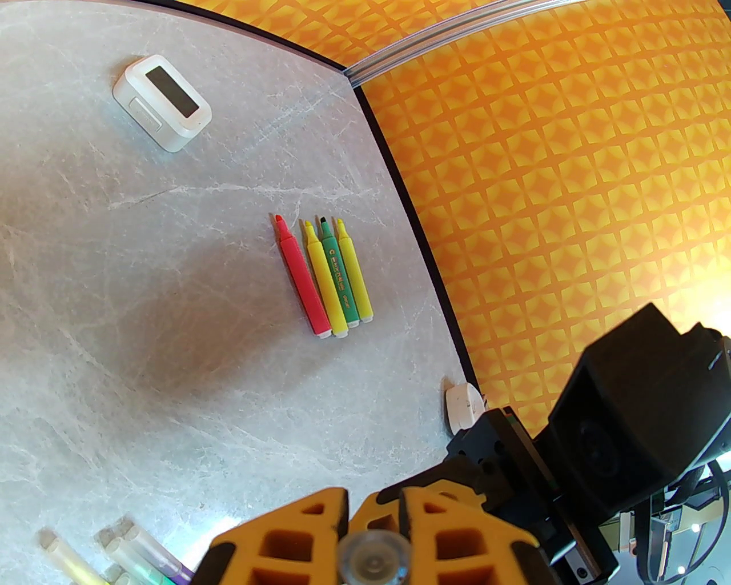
(1) Compare the pale pen cap at [372, 563] with pixel [239, 220]: which one is closer to the camera?
Solution: Should be the pale pen cap at [372, 563].
(2) Compare pixel [357, 221] with pixel [207, 213]: which one is closer to the camera?
Solution: Should be pixel [207, 213].
(3) Compare pixel [452, 183] with pixel [384, 243]: which one is closer to the camera?
Solution: Should be pixel [384, 243].
(4) Compare pixel [199, 313] with pixel [286, 372]: which one is closer to the camera?
Solution: Should be pixel [199, 313].
(5) From pixel [199, 313], how far is the pale pen cap at [372, 563] (cm)?
Solution: About 22.9 cm.
